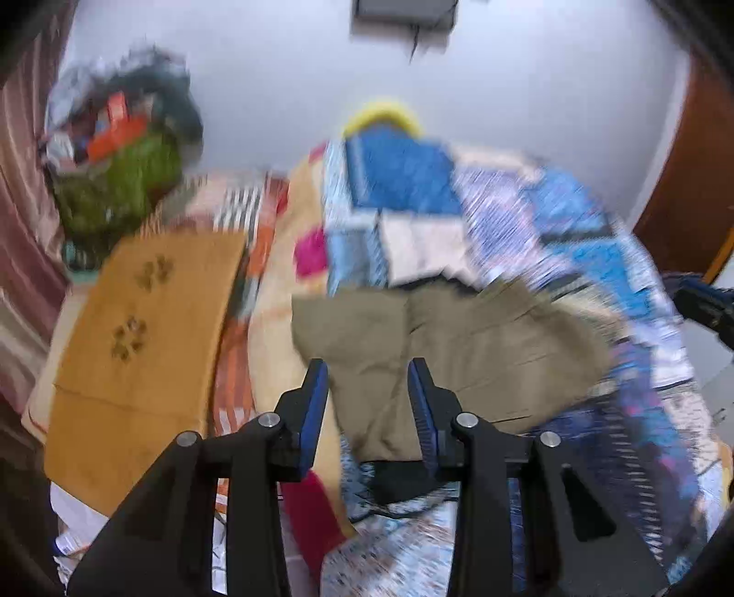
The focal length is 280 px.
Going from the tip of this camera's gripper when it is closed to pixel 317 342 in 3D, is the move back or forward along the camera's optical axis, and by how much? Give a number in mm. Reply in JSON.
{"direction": "forward", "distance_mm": 143}

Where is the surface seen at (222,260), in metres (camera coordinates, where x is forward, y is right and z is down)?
(0.422, -0.243, -0.059)

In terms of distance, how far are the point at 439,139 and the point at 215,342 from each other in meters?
1.30

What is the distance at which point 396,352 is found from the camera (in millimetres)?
276

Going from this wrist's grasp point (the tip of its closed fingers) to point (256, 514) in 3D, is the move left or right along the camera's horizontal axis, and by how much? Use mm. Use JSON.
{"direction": "left", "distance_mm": 25}

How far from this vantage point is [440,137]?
1.17 meters

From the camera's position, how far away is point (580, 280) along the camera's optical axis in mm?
345

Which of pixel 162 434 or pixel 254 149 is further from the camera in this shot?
pixel 254 149

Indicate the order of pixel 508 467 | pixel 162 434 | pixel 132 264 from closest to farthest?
1. pixel 508 467
2. pixel 162 434
3. pixel 132 264

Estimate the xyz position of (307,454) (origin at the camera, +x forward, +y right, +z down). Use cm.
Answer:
(7.5, -1.8, 4.8)

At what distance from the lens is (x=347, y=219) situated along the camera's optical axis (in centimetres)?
42.3

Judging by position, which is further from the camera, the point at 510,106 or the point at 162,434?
the point at 510,106

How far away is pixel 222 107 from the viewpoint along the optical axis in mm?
933

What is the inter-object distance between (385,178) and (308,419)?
0.46 m

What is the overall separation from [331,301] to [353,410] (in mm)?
117

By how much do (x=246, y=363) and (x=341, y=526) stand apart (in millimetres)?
244

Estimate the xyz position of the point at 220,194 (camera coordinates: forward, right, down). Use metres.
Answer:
(0.605, -0.370, -0.257)

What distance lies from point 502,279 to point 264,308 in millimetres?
319

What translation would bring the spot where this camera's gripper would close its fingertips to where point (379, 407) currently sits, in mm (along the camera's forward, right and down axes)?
(110, 10, 65)

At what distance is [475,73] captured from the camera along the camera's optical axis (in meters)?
0.91

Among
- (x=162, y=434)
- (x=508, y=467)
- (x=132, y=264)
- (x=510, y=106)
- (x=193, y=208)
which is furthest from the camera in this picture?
(x=510, y=106)

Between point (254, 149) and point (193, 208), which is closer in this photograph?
point (193, 208)

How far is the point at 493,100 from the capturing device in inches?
39.73

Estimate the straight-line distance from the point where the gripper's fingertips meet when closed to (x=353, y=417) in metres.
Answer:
0.13

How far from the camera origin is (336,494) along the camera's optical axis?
0.666 ft

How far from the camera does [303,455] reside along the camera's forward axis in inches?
2.81

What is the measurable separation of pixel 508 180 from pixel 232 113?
1172 mm
